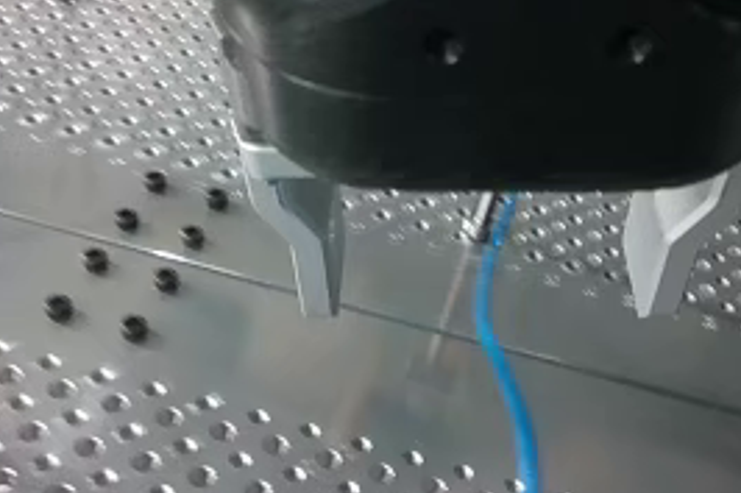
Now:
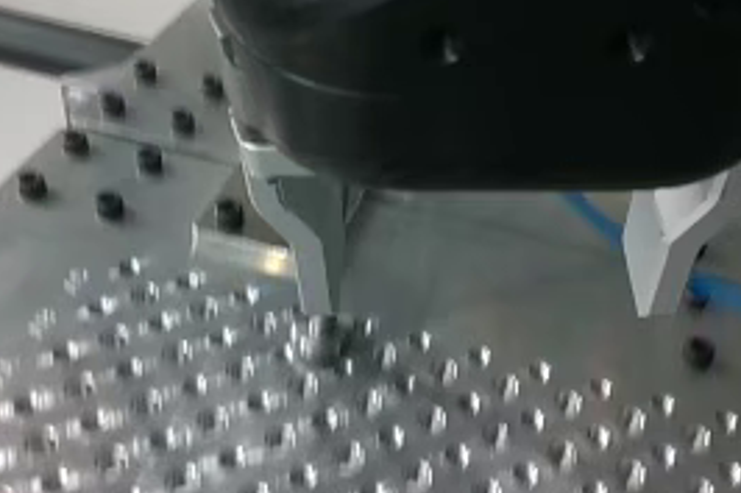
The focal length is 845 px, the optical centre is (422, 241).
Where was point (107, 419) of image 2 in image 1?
out of view
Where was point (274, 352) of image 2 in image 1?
out of view
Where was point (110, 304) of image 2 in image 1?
out of view
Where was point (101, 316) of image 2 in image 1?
out of view
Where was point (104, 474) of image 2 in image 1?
out of view
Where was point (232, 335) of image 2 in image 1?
out of view
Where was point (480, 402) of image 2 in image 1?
out of view
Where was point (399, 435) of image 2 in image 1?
out of view
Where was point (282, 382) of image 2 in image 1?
out of view
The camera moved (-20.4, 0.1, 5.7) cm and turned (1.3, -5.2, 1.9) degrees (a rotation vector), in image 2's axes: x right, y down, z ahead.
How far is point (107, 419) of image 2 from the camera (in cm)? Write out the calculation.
In image 1: out of view, so can't triangulate
Estimated depth ≈ 24.1 cm
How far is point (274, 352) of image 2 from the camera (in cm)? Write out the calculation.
In image 1: out of view, so can't triangulate
Estimated depth ≈ 26.6 cm
